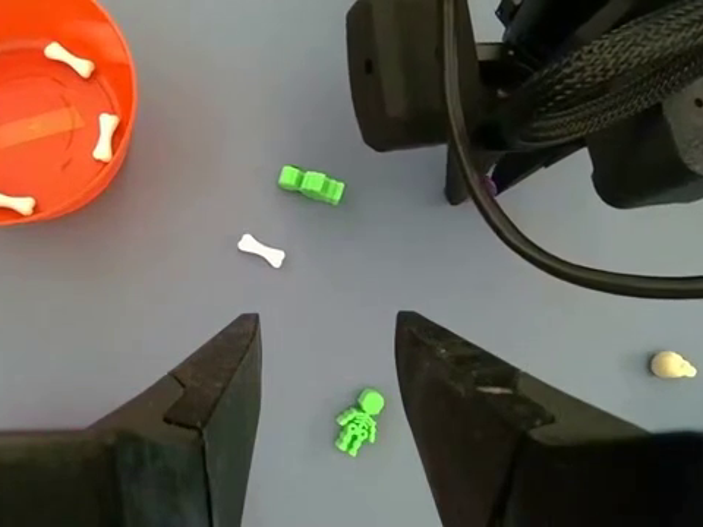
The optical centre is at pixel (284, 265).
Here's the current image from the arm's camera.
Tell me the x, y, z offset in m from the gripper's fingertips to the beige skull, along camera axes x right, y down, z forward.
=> (0.219, 0.042, 0.167)
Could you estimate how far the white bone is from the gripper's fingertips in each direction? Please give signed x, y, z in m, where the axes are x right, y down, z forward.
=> (-0.021, -0.024, 0.145)
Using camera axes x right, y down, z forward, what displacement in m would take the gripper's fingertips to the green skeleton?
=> (0.030, 0.065, 0.136)
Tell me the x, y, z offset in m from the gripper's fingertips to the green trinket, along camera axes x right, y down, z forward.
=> (0.005, -0.058, 0.141)
